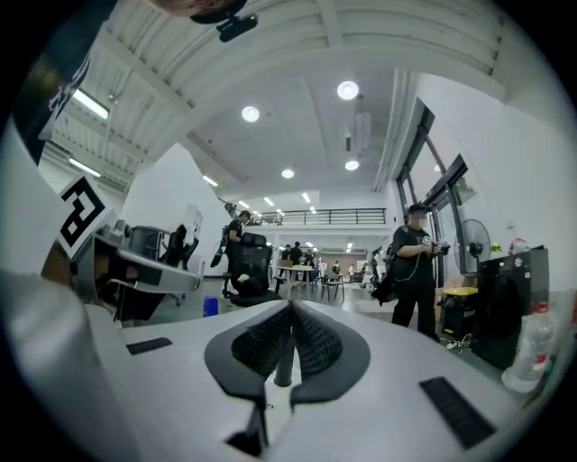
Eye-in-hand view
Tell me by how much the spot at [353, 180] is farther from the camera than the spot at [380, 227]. around 0.98 m
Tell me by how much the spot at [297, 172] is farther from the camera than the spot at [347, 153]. around 1.73 m
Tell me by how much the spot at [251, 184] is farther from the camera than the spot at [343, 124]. around 4.35 m
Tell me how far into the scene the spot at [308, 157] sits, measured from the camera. around 5.89 m
